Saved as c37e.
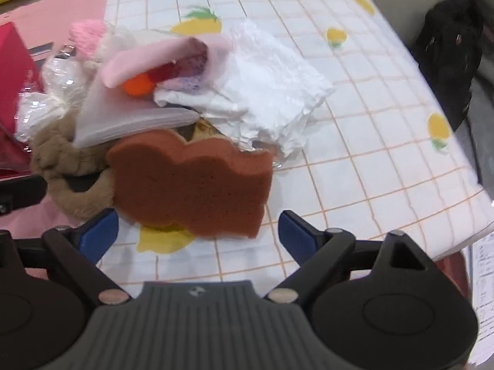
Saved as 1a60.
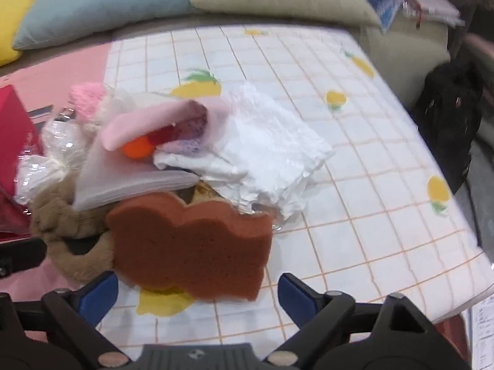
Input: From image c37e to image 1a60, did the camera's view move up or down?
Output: up
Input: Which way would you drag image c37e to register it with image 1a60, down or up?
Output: down
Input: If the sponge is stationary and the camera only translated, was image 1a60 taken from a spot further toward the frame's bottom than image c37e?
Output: no
